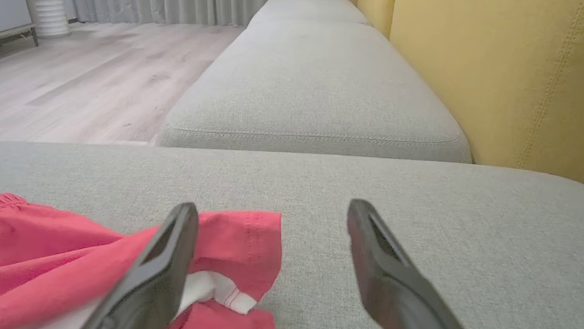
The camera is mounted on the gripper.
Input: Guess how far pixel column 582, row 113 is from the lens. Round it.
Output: 0.52 meters
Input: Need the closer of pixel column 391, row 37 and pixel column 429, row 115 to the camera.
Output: pixel column 429, row 115
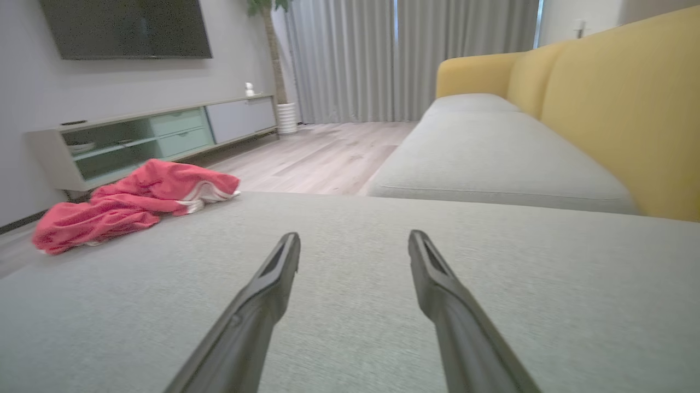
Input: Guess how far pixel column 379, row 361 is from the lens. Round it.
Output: 0.20 meters
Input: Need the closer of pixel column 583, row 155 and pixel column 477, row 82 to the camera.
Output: pixel column 583, row 155
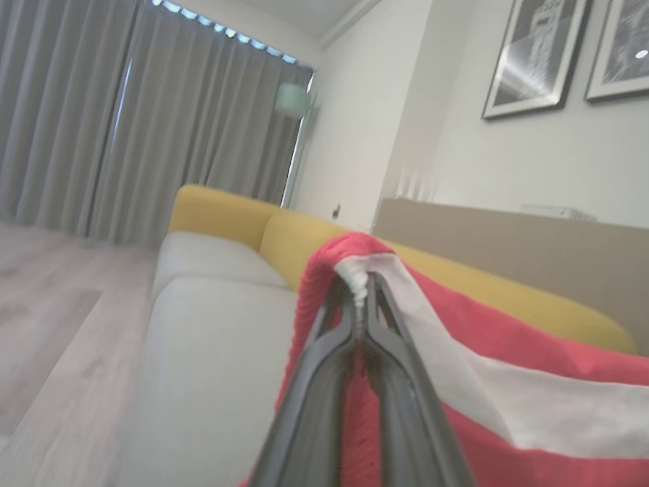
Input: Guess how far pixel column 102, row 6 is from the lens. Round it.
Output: 2.97 meters
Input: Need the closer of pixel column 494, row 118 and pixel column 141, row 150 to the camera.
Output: pixel column 494, row 118
